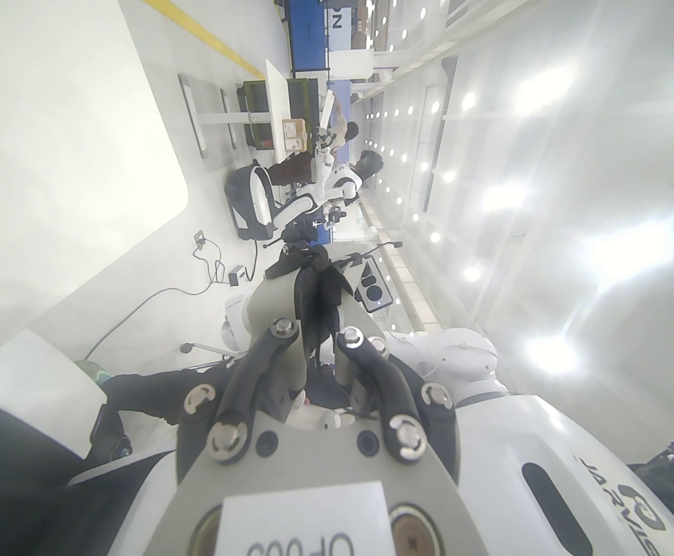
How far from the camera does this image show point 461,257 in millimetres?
4455

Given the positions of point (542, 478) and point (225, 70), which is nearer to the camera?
point (542, 478)

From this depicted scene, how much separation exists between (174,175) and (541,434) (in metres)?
0.712

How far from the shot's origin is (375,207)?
7.220 metres

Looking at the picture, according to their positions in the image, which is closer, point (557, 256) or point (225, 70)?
point (225, 70)

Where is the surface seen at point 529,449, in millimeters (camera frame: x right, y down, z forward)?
(242, 203, 276)

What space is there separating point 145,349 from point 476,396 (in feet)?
4.942

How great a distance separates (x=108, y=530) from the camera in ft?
1.261

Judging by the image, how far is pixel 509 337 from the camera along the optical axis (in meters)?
3.544

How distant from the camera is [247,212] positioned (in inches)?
86.67

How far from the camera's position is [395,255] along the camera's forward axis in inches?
259.27

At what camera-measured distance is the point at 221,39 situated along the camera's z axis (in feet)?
7.239

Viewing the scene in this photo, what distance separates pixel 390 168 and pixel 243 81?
505.9 centimetres

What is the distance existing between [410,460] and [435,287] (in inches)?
221.40

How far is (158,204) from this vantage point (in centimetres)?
42.4

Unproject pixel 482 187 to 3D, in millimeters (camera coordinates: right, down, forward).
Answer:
(2666, -1493, 3956)

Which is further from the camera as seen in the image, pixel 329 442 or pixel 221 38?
pixel 221 38

